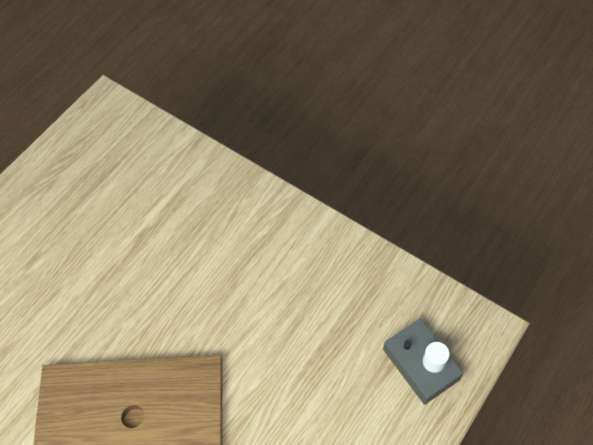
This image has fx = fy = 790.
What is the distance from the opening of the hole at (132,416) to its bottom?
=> Approx. 0.6 inches
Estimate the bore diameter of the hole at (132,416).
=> Approx. 1.0 inches
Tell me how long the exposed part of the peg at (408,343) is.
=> Approx. 0.4 inches
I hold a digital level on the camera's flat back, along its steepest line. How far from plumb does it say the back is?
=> Approx. 61 deg
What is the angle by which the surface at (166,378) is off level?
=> Approx. 0 deg
